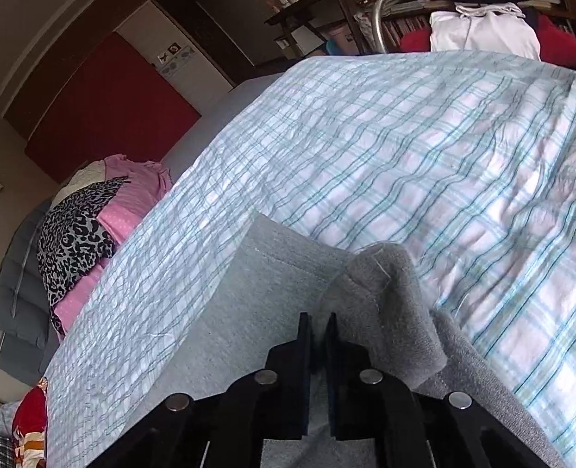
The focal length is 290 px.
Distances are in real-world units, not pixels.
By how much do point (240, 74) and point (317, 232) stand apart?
180.10 inches

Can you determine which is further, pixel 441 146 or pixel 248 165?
pixel 248 165

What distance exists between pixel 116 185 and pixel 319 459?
142.7 centimetres

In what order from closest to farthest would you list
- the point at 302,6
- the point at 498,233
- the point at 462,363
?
the point at 462,363 < the point at 498,233 < the point at 302,6

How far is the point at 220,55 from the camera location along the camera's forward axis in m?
3.68

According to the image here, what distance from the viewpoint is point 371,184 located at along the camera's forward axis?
0.801ft

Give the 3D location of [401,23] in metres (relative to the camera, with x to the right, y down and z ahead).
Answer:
(0.812, -1.640, 1.611)

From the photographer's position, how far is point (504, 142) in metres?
0.17

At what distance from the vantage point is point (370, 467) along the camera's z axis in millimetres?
99

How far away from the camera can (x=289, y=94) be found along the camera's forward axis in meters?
0.50

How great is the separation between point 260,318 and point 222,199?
0.31 m

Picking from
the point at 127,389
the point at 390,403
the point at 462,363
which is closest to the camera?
the point at 390,403

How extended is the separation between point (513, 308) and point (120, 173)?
2.05 m

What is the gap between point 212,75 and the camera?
326.6 cm

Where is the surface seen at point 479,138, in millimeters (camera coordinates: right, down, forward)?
(154, -81, 185)

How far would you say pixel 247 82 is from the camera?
2.14m

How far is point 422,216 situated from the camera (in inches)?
7.38

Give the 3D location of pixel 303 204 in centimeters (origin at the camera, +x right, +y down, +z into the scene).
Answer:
(1.5, -3.0, 29.0)

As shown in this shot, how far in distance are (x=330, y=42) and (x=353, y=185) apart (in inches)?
116.11

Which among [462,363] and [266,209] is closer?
[462,363]

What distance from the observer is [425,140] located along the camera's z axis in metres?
0.23

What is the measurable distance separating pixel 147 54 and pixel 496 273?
3921mm

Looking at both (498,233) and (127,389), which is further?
(127,389)
